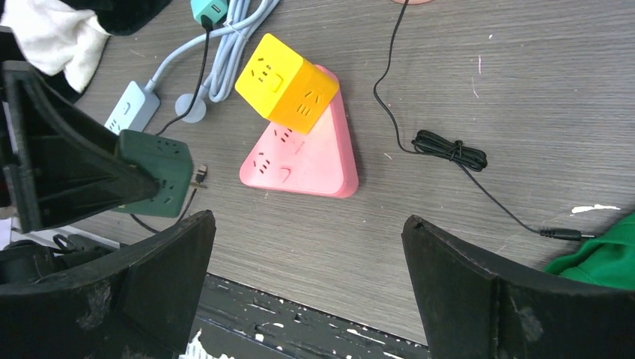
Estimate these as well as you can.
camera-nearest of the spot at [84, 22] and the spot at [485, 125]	the spot at [485, 125]
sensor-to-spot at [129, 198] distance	10 inches
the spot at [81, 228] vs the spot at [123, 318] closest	the spot at [123, 318]
